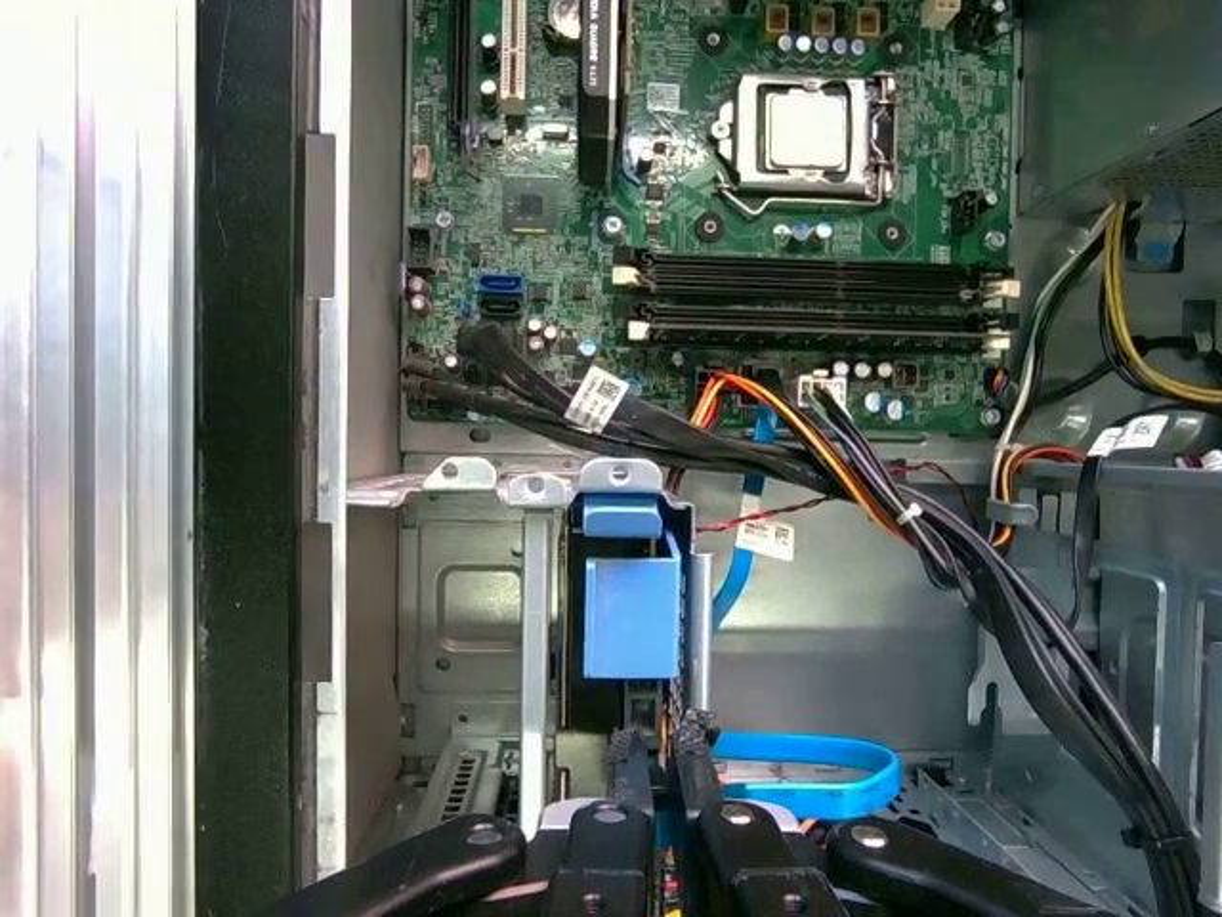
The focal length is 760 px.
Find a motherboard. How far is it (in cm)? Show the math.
Position in the image: (676, 190)
Edges: (407, 217), (1009, 217)
Size in the image = 1009 - 407 = 602 px
True size ≈ 24.4 cm
Depth = focal length * true size / size in the image = 760 * 24.4 / 602 = 30.8 cm
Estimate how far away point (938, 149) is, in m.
0.306
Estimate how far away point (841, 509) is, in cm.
32.6
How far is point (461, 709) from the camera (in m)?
0.315
